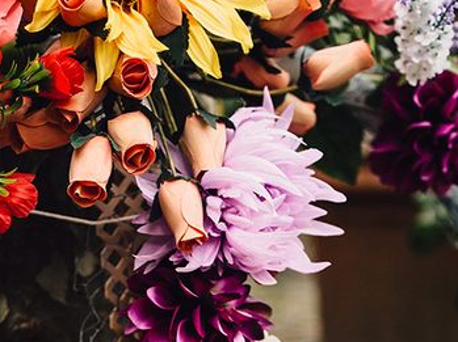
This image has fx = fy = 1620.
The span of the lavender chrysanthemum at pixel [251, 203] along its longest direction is 5.2 inches.
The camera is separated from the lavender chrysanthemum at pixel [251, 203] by 38.9 inches.
